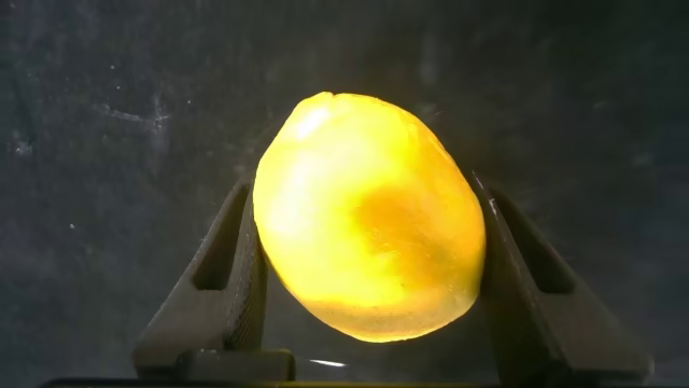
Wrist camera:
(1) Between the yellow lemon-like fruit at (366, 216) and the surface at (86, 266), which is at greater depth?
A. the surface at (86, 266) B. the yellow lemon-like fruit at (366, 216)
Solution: A. the surface at (86, 266)
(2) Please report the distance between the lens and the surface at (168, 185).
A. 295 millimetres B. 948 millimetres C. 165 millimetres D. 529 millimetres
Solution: C. 165 millimetres
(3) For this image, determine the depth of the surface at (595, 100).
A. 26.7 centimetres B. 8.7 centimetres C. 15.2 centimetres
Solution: C. 15.2 centimetres
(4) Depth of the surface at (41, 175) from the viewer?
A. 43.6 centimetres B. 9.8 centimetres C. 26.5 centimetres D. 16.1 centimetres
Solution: D. 16.1 centimetres
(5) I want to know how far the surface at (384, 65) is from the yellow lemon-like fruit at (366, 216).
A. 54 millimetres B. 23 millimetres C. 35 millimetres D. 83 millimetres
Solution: D. 83 millimetres
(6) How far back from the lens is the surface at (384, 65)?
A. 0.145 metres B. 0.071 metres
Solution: A. 0.145 metres
